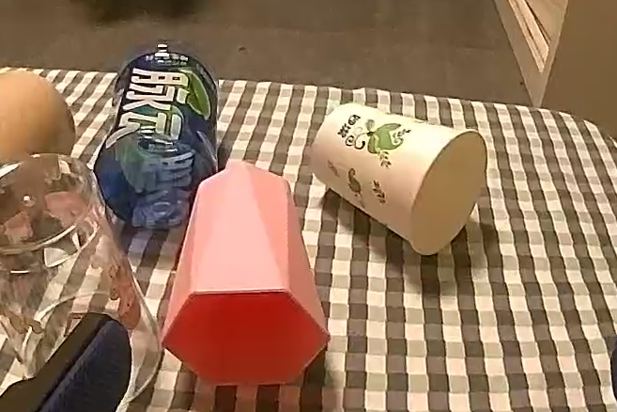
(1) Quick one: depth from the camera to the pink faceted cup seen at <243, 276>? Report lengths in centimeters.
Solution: Approximately 21.7 centimeters.
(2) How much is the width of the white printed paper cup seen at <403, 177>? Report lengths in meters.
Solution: Approximately 0.059 meters.
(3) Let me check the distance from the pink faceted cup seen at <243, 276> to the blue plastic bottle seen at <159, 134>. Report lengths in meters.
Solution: Approximately 0.102 meters.
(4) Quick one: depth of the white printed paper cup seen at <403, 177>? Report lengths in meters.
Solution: Approximately 0.291 meters.
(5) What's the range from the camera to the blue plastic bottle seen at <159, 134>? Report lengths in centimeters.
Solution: Approximately 27.9 centimeters.
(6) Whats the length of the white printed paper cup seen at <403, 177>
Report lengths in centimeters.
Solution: Approximately 10.0 centimeters.
